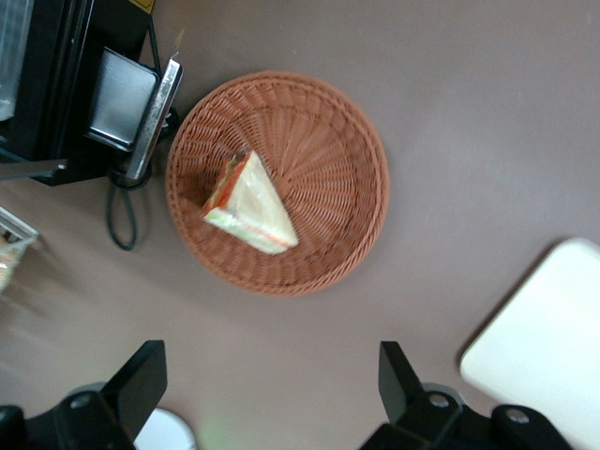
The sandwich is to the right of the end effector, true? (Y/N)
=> N
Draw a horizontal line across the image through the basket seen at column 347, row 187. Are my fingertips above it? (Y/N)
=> N.
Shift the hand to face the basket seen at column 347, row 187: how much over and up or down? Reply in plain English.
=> For the TCP to aim directly at the basket, the required in-plane correction is 76mm to the right and 53mm up.
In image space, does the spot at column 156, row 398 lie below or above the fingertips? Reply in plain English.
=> The spot at column 156, row 398 appears below the fingertips in the picture.
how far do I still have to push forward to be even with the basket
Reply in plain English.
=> To be level with the basket, the gripper must still advance 353mm.
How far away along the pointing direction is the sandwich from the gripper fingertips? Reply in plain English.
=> The approach depth from the fingertips to the sandwich is about 275mm.
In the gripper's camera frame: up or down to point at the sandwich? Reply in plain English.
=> To line up on the sandwich, the camera view shows the gripper should go up.
